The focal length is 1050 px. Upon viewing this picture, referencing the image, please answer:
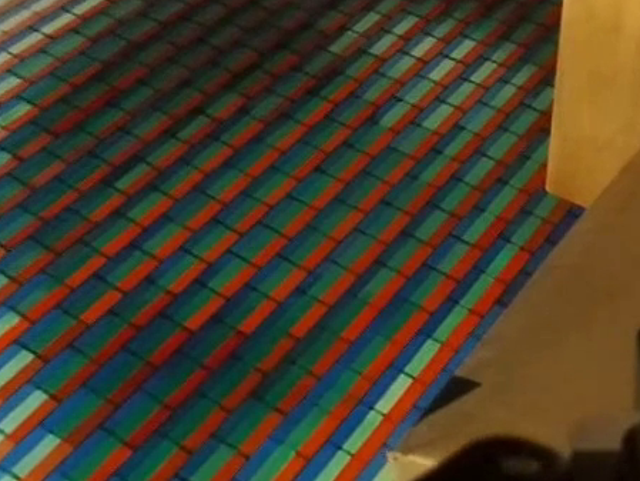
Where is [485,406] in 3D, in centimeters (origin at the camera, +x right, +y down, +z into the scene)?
(5.3, 5.3, 32.9)

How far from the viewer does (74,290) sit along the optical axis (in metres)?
0.987

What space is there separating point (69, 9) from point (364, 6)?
33.8cm

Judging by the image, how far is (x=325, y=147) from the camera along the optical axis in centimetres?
109.4

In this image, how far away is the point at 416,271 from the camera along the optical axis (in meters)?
0.971

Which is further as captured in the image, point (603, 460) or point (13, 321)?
point (13, 321)

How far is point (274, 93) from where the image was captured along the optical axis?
3.791 ft

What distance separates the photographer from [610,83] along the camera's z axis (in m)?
0.582

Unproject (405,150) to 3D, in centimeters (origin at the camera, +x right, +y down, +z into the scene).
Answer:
(9.0, -9.3, 108.4)

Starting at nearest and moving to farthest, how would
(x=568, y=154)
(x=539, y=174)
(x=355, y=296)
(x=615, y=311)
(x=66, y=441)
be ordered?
(x=615, y=311) → (x=568, y=154) → (x=66, y=441) → (x=355, y=296) → (x=539, y=174)

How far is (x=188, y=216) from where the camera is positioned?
1.040m

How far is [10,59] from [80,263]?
32.8 cm

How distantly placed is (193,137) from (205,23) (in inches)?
7.76

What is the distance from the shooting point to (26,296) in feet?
3.236

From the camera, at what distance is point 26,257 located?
1019 mm

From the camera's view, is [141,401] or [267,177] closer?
[141,401]

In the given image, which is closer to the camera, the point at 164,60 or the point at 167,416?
the point at 167,416

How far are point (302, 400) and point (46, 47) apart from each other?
56.6 cm

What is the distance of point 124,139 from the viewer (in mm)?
1120

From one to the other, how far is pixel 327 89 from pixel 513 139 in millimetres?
215

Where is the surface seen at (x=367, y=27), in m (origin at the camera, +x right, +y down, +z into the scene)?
(0.057, -0.248, 1.232)

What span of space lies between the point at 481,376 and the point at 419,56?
2.921ft

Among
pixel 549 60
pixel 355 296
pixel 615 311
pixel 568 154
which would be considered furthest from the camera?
pixel 549 60
